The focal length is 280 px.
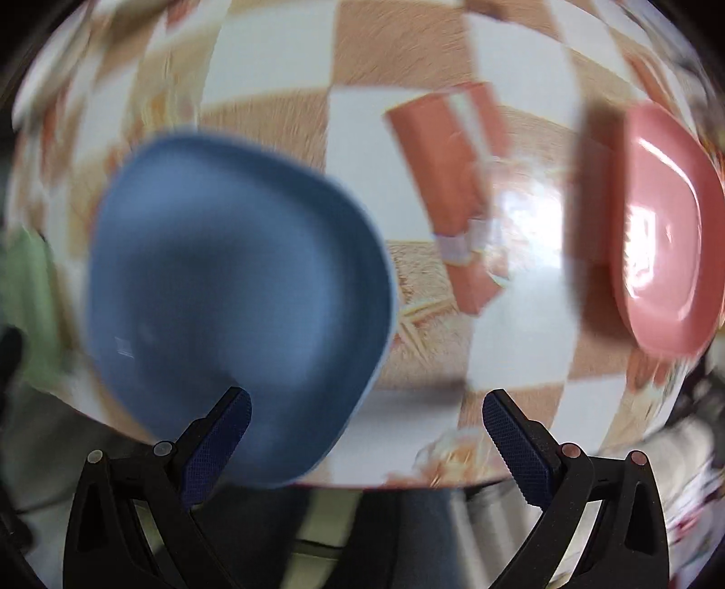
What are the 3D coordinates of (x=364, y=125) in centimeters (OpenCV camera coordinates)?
(0.0, -9.1, 11.8)

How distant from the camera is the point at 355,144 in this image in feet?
0.40

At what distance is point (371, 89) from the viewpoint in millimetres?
111

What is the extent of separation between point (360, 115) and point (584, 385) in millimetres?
225

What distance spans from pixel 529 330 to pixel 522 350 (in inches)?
0.50

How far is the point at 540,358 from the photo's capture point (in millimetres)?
148

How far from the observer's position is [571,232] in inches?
4.90

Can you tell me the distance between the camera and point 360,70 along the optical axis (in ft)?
0.35

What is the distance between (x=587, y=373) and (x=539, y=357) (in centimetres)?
5.2

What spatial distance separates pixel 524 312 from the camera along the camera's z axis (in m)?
0.14

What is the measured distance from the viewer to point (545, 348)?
14.6cm

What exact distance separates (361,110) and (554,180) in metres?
0.11

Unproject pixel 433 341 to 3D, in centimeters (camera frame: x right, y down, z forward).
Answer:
(3.8, 1.7, 14.9)

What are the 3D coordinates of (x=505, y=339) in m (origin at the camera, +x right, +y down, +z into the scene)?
(0.081, 0.017, 0.146)

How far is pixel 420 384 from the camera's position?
157 mm

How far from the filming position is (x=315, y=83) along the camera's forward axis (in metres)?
0.11
